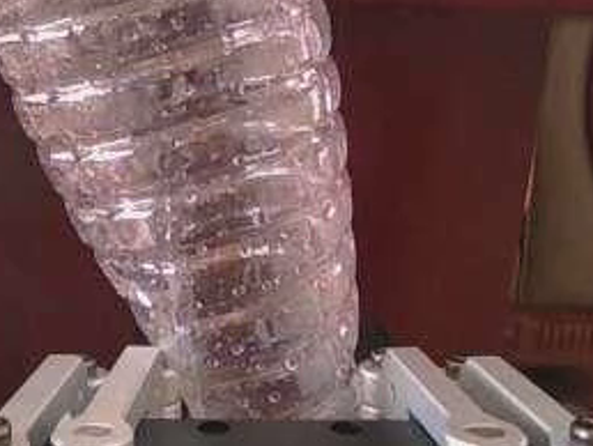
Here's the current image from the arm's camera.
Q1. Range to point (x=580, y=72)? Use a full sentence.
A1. Seen from the camera, point (x=580, y=72) lies at a depth of 1178 millimeters.

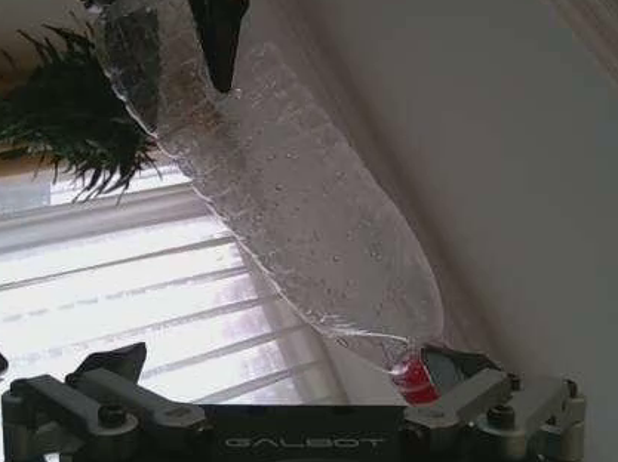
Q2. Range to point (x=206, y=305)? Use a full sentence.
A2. Seen from the camera, point (x=206, y=305) lies at a depth of 2866 millimeters.

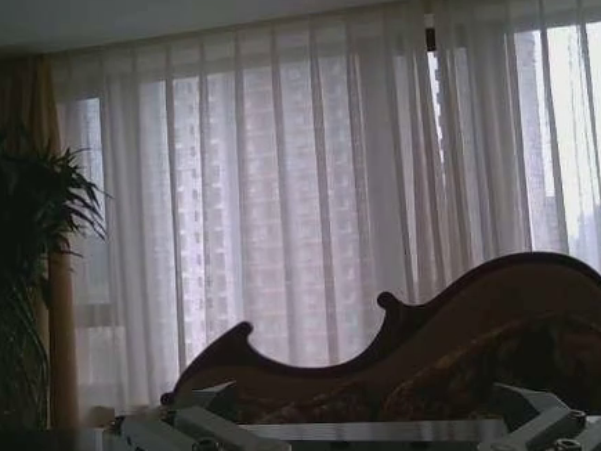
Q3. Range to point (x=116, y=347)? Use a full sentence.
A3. Seen from the camera, point (x=116, y=347) lies at a depth of 2828 millimeters.

